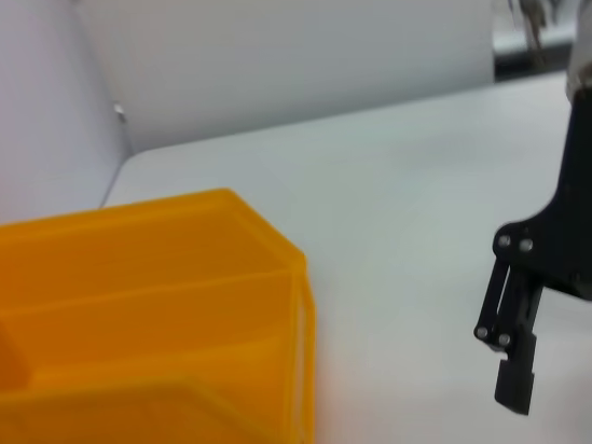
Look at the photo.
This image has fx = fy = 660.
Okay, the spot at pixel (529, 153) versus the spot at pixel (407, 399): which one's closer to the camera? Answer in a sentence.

The spot at pixel (407, 399) is nearer the lens.

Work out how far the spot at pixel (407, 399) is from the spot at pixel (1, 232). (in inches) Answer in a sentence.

That's roughly 10.9 inches.

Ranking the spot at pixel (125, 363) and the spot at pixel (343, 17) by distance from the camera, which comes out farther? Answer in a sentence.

It would be the spot at pixel (343, 17).

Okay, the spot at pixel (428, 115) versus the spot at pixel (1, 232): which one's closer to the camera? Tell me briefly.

The spot at pixel (1, 232), by the look of it.

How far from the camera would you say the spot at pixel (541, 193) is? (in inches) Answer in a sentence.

I'd estimate 22.5 inches.

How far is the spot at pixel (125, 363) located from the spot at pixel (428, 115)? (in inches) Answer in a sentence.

The distance is about 17.4 inches.

